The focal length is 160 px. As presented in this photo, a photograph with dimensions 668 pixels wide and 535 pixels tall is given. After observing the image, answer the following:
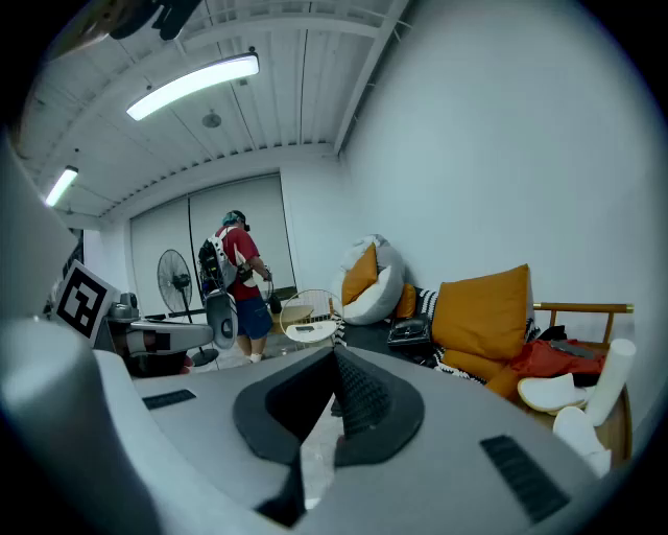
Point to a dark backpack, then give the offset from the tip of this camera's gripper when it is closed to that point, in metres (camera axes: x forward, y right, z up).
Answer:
(409, 331), offset (0.766, 0.467, -0.334)

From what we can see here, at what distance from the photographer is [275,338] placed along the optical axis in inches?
85.17

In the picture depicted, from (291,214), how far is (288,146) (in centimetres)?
120.4

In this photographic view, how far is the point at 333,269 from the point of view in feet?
7.91

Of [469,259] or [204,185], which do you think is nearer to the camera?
[469,259]

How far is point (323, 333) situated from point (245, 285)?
0.77m

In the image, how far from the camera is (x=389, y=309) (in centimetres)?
112.0

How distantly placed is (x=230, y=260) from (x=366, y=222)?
1625 millimetres

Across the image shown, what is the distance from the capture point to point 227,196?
7.304 ft

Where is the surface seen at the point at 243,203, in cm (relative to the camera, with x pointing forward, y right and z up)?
(228.7, -148.5, 106.8)

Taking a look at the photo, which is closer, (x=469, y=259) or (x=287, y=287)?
(x=469, y=259)

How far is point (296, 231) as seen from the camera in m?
2.32

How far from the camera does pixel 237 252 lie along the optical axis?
3.879 feet

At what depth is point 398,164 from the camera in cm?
118.2

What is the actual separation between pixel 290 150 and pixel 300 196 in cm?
84.6

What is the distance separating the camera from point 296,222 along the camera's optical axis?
2315mm

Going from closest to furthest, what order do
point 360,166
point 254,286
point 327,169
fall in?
point 254,286
point 360,166
point 327,169

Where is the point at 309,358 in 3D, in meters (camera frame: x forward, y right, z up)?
(0.091, -0.015, -0.057)
